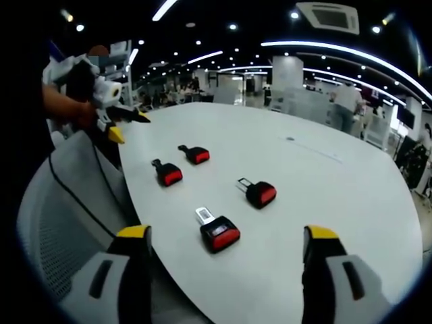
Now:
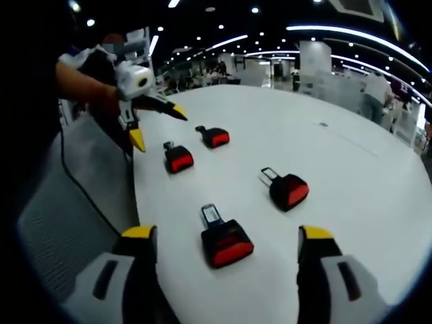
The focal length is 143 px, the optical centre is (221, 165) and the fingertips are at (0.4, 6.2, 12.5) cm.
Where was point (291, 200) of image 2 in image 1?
[263, 200]
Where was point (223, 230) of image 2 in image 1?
[216, 224]
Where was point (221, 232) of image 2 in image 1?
[215, 225]
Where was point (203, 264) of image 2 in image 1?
[203, 251]
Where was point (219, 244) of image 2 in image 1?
[215, 232]
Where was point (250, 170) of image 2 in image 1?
[228, 180]
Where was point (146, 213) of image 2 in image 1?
[144, 219]
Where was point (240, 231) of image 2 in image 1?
[229, 223]
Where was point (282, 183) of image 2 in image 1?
[255, 189]
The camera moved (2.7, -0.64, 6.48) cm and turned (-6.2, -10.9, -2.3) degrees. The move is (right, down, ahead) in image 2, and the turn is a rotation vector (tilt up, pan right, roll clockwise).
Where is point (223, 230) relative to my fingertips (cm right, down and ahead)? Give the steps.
Same point in image 1: (216, 224)
Lens distortion: small
With the camera's turn undone = (216, 224) rotated by (6.2, 10.9, 2.3) degrees = (241, 207)
Shift in y = 207 - 230 = -23 px
Pixels from centre = 207 - 165 = 42 px
Depth = (focal length * move down - pixels from centre * move ahead) / shift = (143 * (-0.64) - 42 * 6.48) / (-23) = (-91.52 - 272.16) / (-23) = -363.68 / (-23) = 15.8 cm
Right of the camera ≈ 0.3 cm
Down from the camera ≈ 7.8 cm
From the fingertips = (right, down, depth) - fingertips = (0.3, 7.8, 15.8) - (0.4, 6.2, 12.5) = (-0.1, 1.6, 3.3) cm
Would closing now pinch that exact spot? no
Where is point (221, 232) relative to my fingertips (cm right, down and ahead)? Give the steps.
Same point in image 1: (215, 225)
Lens distortion: small
With the camera's turn undone = (215, 225) rotated by (6.2, 10.9, 2.3) degrees = (240, 208)
Shift in y = 208 - 232 = -24 px
Pixels from centre = 208 - 165 = 43 px
Depth = (focal length * move down - pixels from centre * move ahead) / shift = (143 * (-0.64) - 43 * 6.48) / (-24) = (-91.52 - 278.64) / (-24) = -370.16 / (-24) = 15.4 cm
Right of the camera ≈ 0.0 cm
Down from the camera ≈ 7.8 cm
From the fingertips = (right, down, depth) - fingertips = (0.0, 7.8, 15.4) - (0.4, 6.2, 12.5) = (-0.4, 1.6, 2.9) cm
Would closing now pinch that exact spot? no
